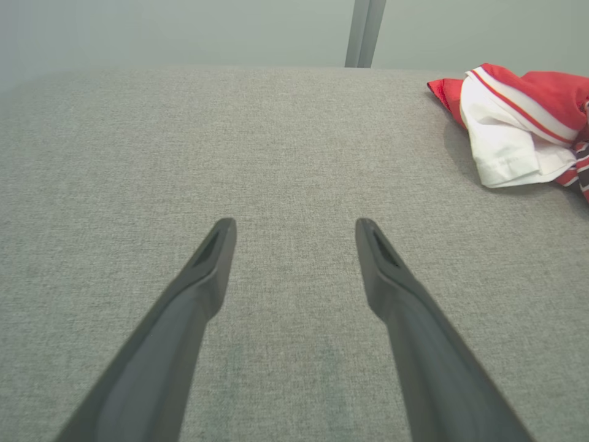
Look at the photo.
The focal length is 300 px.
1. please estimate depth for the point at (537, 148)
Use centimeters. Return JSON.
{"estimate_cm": 24.4}
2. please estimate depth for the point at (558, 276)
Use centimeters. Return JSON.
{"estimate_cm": 19.1}
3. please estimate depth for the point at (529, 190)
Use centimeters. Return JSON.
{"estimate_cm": 23.7}
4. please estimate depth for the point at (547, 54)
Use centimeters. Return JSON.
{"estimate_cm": 74.4}
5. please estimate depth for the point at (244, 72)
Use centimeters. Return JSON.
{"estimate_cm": 36.0}
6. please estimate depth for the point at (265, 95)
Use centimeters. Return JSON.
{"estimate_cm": 31.8}
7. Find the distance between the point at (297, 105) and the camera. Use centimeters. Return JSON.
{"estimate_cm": 30.6}
